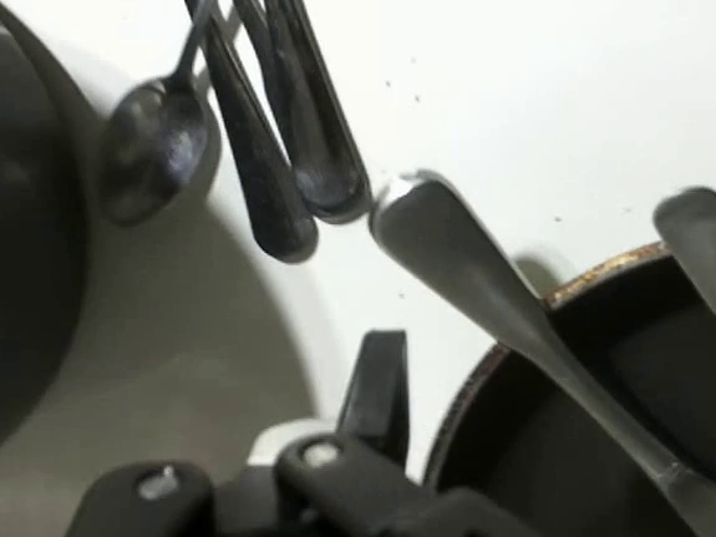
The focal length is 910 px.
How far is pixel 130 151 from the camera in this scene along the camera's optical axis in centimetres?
28.1

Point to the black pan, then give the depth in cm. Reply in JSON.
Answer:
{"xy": [541, 472], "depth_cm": 28.2}

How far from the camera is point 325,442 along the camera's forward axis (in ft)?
0.392

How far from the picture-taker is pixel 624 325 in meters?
0.260

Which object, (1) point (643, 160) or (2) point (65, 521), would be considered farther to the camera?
(2) point (65, 521)

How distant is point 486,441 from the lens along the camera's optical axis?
269mm

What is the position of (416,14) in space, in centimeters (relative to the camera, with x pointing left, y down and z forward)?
(-1.7, -7.2, 25.7)

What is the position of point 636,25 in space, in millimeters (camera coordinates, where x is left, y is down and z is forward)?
(-77, -67, 243)

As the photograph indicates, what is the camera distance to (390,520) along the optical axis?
0.097 m

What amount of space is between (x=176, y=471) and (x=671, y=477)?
173 millimetres

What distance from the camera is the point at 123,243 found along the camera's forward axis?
0.298 metres

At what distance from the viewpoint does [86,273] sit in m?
0.294

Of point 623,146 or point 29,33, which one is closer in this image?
point 623,146

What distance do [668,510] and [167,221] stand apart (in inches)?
7.08

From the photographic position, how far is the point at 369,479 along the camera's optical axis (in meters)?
0.113

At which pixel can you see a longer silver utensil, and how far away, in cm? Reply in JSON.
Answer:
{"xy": [595, 400], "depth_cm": 23.6}

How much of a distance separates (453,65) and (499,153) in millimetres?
29

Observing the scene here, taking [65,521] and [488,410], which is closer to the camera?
[488,410]

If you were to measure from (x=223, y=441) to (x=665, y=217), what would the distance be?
16.7 cm
